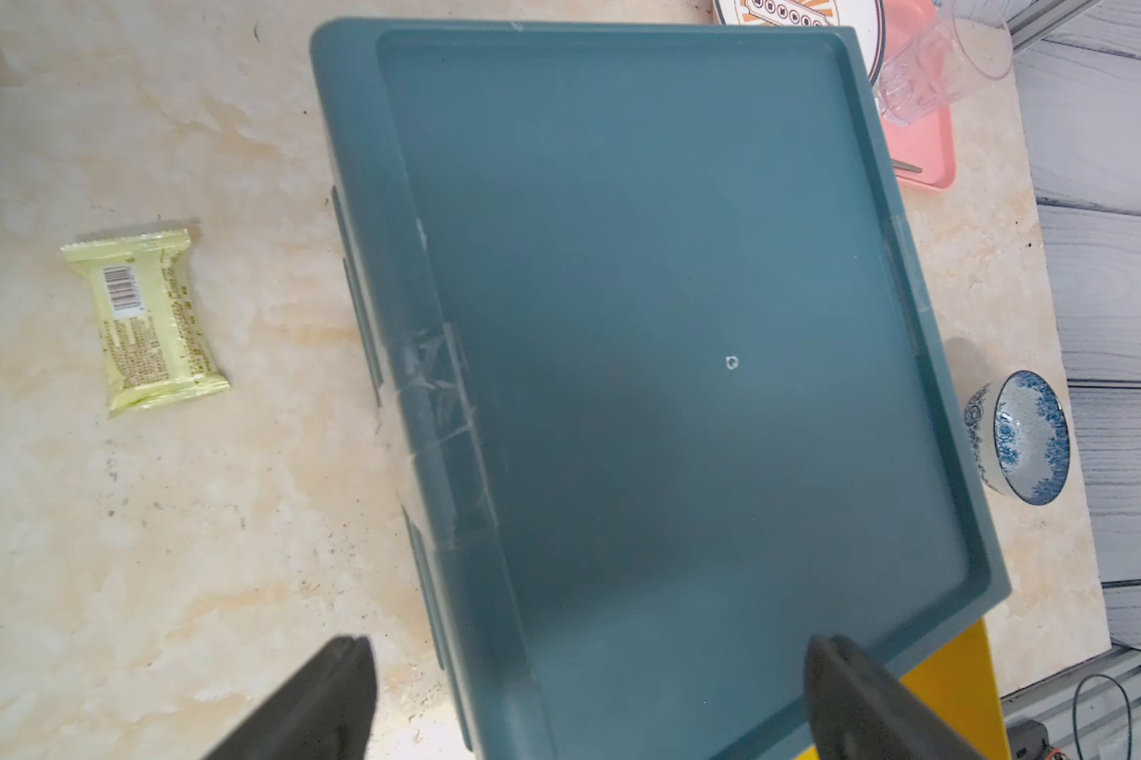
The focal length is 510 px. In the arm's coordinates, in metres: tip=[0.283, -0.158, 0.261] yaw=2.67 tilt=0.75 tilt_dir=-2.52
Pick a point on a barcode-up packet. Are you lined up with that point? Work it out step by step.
Barcode-up packet: at (161, 366)
Where the gripper would land if lowered vertically: (526, 609)
Error right in the image: about -0.136 m
Error up in the image: about 0.078 m
Image right, in the arm's axes = (cos(yaw), sin(yaw)) = (cos(2.67), sin(2.67)) = (-0.891, 0.454)
Image up, in the arm's axes = (-sin(yaw), cos(yaw)) = (-0.454, -0.891)
Move = error right * image right + error up * image up = -0.136 * (-0.891, 0.454) + 0.078 * (-0.454, -0.891) = (0.086, -0.131) m
New position = tip + move = (0.283, -0.158) + (0.086, -0.131) = (0.369, -0.289) m
Length of the move = sqrt(0.086^2 + (-0.131)^2) = 0.157 m
Lined up (within 0.02 m)? 0.157 >= 0.02, so no
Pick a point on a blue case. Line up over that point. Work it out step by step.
Blue case: at (656, 357)
Where the gripper would land if lowered vertically: (526, 609)
Error right in the image: about 0.037 m
Error up in the image: about 0.058 m
Image right, in the arm's axes = (cos(yaw), sin(yaw)) = (cos(2.67), sin(2.67)) = (-0.891, 0.454)
Image up, in the arm's axes = (-sin(yaw), cos(yaw)) = (-0.454, -0.891)
Move = error right * image right + error up * image up = 0.037 * (-0.891, 0.454) + 0.058 * (-0.454, -0.891) = (-0.059, -0.035) m
New position = tip + move = (0.283, -0.158) + (-0.059, -0.035) = (0.224, -0.193) m
Length of the move = sqrt((-0.059)^2 + (-0.035)^2) = 0.069 m
Lined up to begin with (within 0.02 m)? 0.069 >= 0.02, so no
